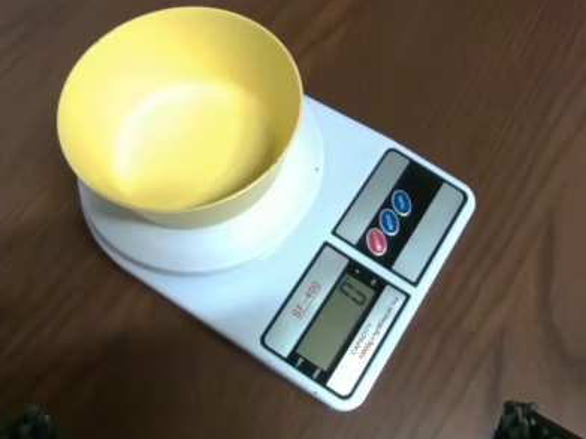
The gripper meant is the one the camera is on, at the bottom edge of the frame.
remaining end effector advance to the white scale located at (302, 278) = 6.4 inches
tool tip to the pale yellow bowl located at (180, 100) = 9.0 inches
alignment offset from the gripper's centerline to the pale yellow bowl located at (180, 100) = 2.2 inches left, 1.4 inches up
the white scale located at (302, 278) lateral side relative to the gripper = Right
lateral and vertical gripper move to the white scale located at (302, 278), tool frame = 0.5 inches right, 2.0 inches down
